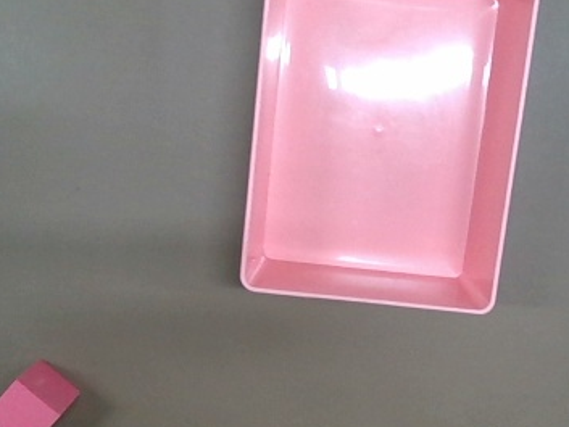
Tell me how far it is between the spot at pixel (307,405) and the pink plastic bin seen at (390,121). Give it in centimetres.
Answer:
33.1 centimetres
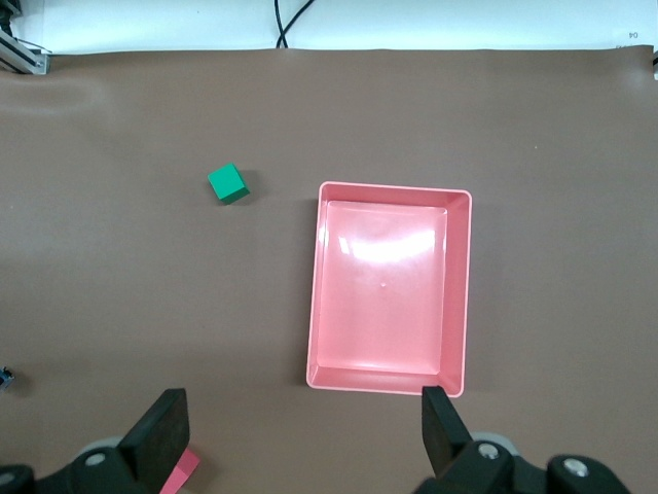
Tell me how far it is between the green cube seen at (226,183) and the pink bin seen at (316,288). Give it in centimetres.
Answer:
23.7 centimetres
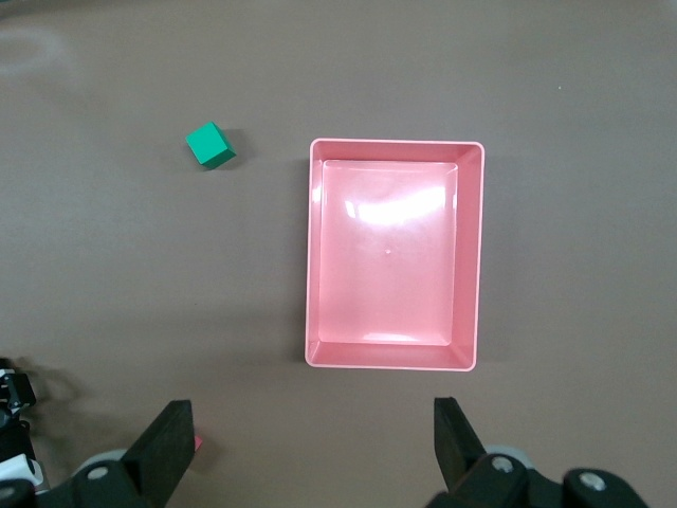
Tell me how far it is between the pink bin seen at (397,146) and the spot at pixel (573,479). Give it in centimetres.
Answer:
54.1 centimetres
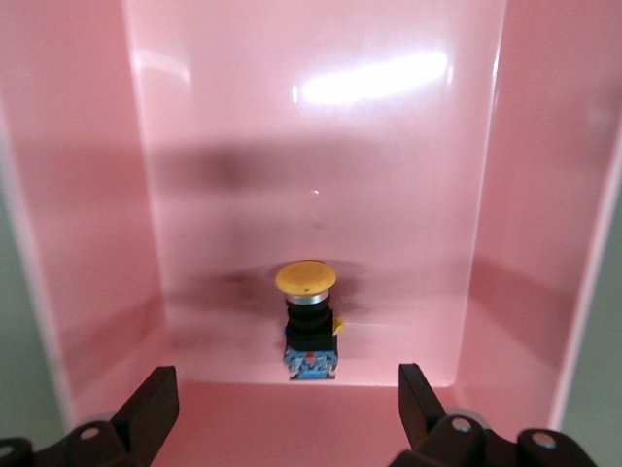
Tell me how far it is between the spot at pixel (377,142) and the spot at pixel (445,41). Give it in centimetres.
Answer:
6.8 centimetres
